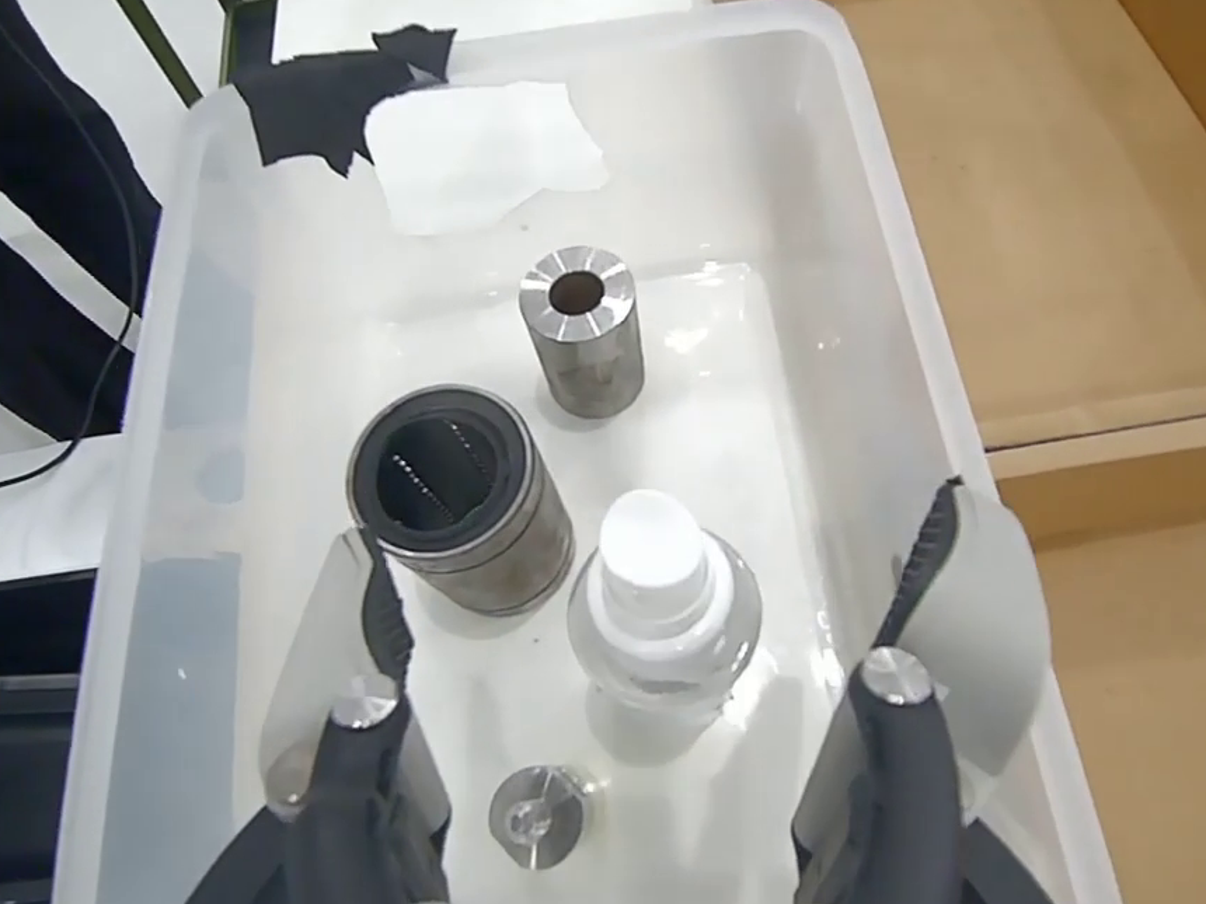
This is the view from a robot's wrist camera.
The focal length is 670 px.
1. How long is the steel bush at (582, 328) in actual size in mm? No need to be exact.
61 mm
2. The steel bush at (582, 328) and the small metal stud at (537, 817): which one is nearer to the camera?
the small metal stud
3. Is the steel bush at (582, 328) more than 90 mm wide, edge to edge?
no
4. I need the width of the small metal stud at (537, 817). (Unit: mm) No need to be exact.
24 mm
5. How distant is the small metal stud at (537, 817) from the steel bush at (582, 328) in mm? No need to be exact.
142 mm
